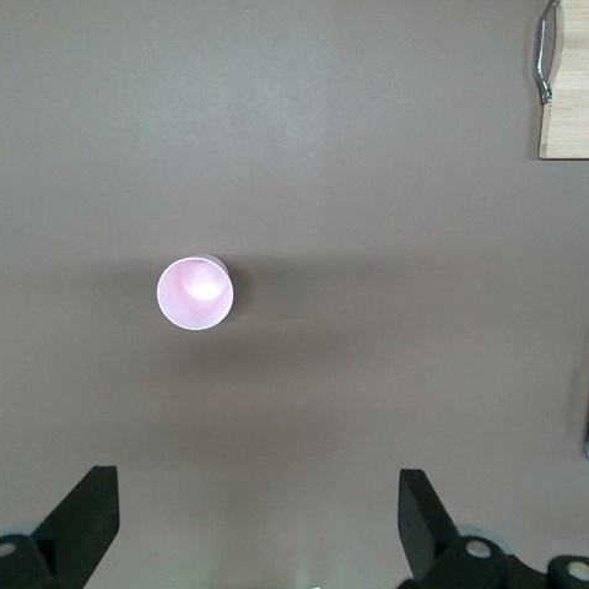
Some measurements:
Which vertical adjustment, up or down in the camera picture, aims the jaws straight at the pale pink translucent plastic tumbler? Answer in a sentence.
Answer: It's up.
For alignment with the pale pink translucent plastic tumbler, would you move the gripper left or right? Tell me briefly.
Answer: Going by the photo, left.
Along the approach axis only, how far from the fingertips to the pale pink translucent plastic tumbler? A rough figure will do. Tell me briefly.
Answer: Looks like 40 centimetres.
